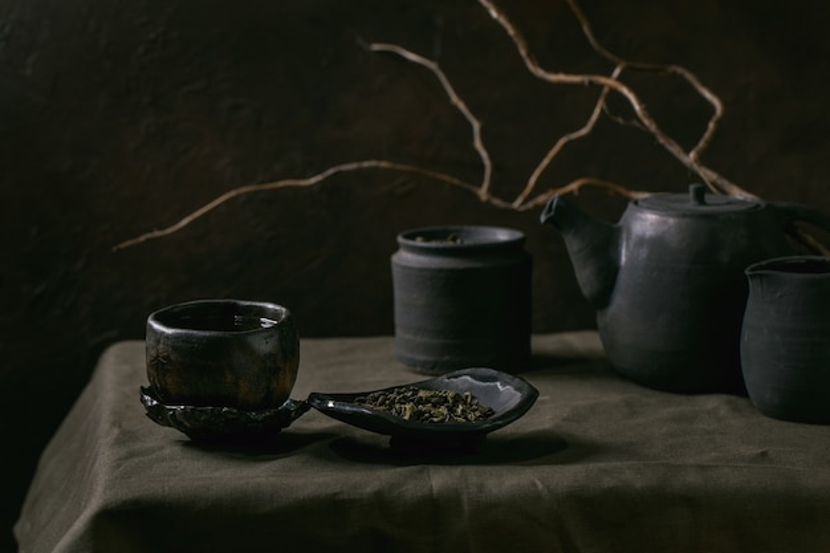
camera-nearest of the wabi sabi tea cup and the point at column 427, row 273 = wabi sabi tea cup
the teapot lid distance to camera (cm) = 111.6
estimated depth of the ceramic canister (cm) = 115.4
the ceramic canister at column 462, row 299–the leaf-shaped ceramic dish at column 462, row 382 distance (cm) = 10.2
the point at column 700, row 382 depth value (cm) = 110.2
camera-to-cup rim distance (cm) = 105.7
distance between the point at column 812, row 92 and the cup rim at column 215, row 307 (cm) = 48.2
